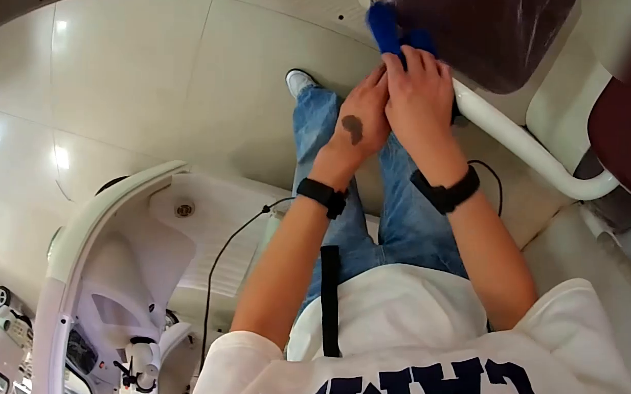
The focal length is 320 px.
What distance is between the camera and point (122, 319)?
85.5cm

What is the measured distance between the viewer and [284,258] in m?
0.349

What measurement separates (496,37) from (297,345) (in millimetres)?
626

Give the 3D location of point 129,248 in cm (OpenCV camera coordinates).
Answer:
(-67.8, 17.6, 98.5)

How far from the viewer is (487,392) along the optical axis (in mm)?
189

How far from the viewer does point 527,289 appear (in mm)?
316

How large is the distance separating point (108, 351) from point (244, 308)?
1077 mm

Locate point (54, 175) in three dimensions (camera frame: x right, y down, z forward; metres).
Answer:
(-1.578, -0.165, 1.405)

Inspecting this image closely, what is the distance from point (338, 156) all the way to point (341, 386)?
0.264 metres

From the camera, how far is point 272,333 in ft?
1.117

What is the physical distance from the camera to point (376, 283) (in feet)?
1.519

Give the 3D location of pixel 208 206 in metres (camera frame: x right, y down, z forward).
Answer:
(-0.418, 0.032, 1.184)

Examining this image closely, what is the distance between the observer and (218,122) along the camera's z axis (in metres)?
1.393

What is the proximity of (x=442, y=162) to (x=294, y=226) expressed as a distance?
7.30 inches

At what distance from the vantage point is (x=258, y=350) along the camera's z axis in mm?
302

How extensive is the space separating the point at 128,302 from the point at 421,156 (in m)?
0.933

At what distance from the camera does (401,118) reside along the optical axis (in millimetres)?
352
